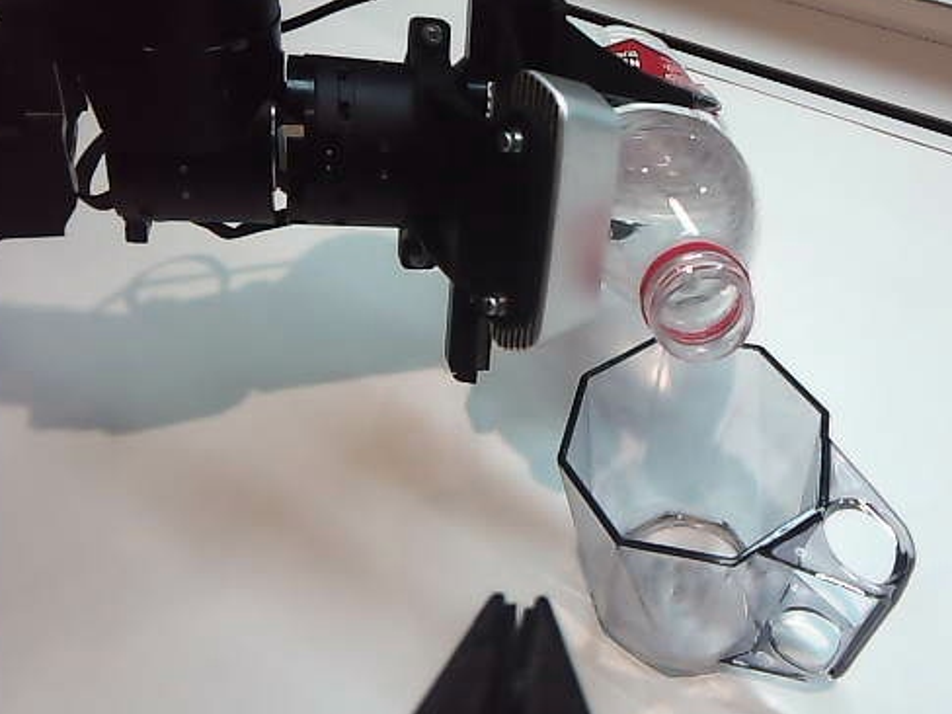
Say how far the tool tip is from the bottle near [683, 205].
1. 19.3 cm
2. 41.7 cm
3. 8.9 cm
1
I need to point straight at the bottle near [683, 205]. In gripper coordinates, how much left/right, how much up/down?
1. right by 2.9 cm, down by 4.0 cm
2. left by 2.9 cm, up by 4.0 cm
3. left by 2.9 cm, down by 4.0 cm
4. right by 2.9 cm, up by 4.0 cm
1
